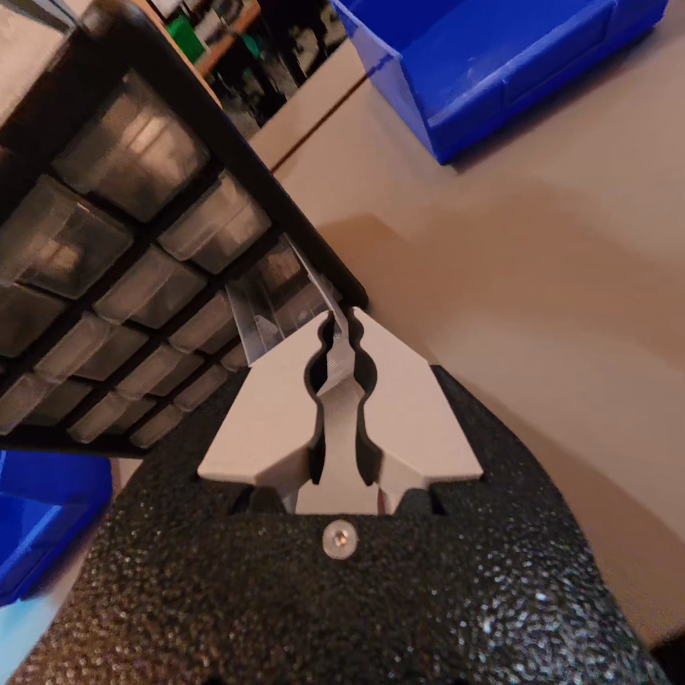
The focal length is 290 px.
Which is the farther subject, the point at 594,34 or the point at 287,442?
the point at 594,34

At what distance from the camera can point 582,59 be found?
0.226 m

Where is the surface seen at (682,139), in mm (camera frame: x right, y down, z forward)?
(226, -135, 191)

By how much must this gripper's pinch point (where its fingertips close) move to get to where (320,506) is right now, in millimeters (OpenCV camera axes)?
(-16, 136, 60)

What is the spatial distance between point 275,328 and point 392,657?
7.61 inches

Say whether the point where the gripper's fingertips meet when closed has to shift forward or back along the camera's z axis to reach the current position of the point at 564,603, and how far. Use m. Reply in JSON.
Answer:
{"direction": "back", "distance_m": 0.109}

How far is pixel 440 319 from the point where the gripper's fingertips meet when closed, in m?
0.106

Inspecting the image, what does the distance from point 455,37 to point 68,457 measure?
0.691 m

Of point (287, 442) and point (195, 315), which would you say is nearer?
point (287, 442)

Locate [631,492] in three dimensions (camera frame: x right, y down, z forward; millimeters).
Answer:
(140, 73, 139)

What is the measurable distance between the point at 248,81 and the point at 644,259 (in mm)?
2136

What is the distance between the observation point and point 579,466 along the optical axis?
15.2 centimetres

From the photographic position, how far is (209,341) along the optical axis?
0.226 meters

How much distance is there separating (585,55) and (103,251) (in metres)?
0.366

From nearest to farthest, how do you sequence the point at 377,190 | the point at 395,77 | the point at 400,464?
the point at 400,464, the point at 395,77, the point at 377,190

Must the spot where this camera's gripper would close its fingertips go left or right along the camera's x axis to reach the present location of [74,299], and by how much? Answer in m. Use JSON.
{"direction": "left", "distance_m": 0.153}

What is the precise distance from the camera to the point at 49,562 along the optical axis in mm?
333

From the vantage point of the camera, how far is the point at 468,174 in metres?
0.268

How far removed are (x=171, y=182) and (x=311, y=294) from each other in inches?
4.40

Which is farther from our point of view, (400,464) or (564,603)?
(400,464)

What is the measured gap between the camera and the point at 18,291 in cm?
14.8

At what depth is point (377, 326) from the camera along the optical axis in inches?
4.63

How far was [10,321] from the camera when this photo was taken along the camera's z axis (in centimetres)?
15.8

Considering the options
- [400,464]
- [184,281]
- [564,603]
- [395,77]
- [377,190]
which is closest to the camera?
[564,603]

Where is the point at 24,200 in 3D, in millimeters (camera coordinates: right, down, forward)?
(-133, -59, 120)

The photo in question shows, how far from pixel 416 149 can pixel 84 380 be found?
376 millimetres

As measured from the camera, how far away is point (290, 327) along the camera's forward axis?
0.745 feet
